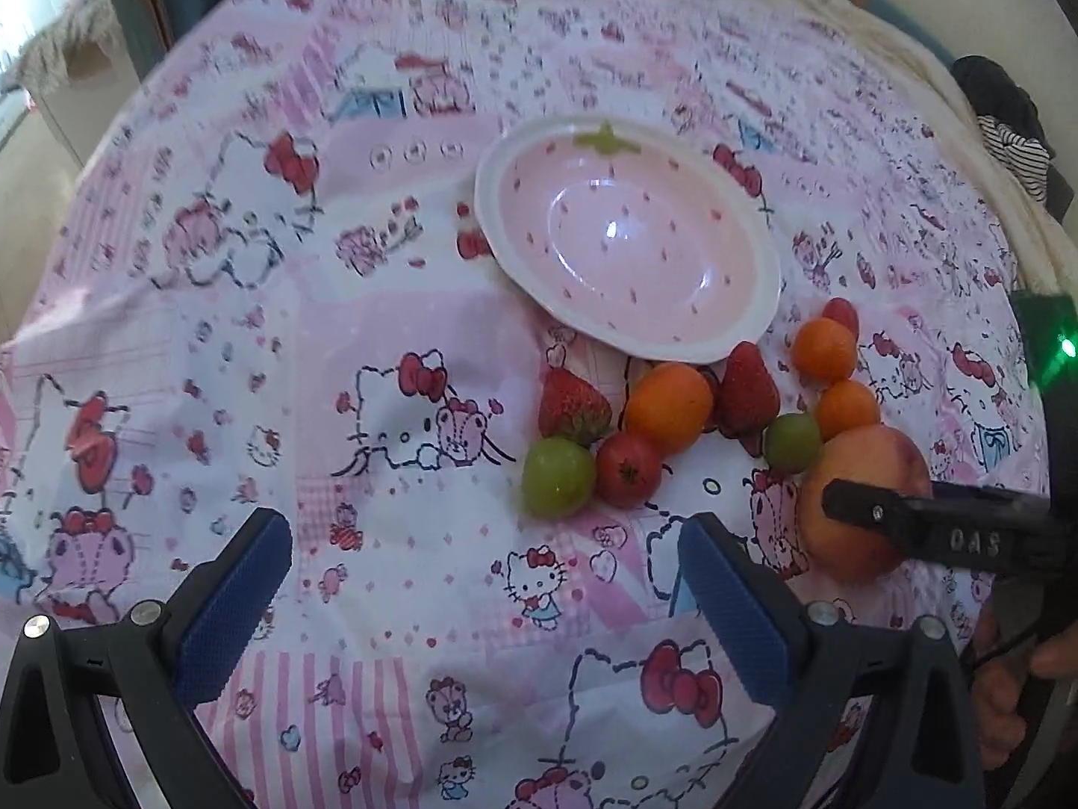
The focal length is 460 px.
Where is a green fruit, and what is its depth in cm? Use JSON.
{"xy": [557, 468], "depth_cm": 17.7}
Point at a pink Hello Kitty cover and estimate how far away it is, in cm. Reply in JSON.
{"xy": [275, 309], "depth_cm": 20.2}
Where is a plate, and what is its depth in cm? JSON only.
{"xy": [611, 222], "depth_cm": 27.6}
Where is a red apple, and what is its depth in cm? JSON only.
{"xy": [868, 455], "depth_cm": 15.7}
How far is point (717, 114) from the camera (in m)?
0.31
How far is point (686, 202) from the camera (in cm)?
28.7
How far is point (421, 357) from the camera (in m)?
0.20
